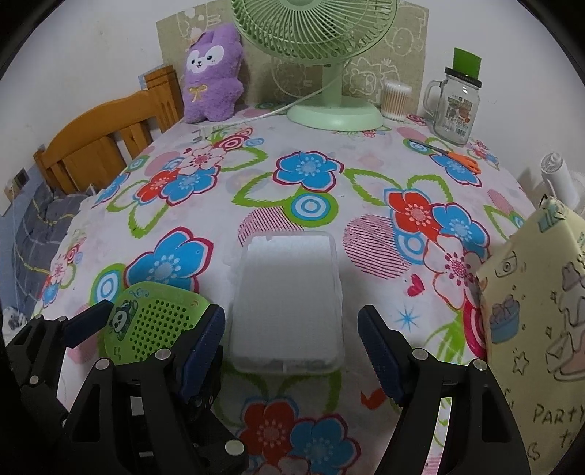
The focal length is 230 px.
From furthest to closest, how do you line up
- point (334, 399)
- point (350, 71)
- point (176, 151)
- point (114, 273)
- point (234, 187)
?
point (350, 71) → point (176, 151) → point (234, 187) → point (114, 273) → point (334, 399)

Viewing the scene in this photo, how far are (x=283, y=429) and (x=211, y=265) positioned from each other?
0.12 metres

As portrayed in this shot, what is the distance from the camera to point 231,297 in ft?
0.48

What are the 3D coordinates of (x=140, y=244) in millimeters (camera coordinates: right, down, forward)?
(-145, -6, 183)

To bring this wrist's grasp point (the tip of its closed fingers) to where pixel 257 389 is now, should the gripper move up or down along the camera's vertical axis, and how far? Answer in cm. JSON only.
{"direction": "down", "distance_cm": 4.3}

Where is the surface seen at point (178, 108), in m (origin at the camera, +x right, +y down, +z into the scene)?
(-0.269, -0.340, 0.411)

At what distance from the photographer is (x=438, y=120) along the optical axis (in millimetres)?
289

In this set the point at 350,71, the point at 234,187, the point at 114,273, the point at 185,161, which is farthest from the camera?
the point at 350,71

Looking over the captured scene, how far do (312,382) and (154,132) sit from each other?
0.68 meters

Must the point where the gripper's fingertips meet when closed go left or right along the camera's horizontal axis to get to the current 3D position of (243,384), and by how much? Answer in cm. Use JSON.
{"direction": "left", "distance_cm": 2.8}

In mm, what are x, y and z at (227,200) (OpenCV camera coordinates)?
(-62, -50, 211)

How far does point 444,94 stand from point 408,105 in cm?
8.7

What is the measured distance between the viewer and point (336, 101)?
31.6 cm

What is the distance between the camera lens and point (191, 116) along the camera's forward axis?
1.192 feet

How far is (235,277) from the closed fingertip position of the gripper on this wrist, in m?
0.05

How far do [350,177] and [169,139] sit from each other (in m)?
0.34

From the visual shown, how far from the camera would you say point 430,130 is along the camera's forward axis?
1.074ft

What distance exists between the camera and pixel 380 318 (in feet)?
0.31

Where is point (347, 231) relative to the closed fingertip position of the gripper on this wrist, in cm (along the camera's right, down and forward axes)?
(4.5, -5.2, 4.8)

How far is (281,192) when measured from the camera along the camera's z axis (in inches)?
8.34

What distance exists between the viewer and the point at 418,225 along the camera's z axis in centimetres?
17.9

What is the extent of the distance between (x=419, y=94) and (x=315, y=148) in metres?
0.34

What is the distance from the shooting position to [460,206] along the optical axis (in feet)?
0.63

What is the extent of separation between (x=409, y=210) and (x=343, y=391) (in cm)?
16.6

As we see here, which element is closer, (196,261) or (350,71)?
(196,261)

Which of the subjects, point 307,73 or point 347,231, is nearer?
point 347,231
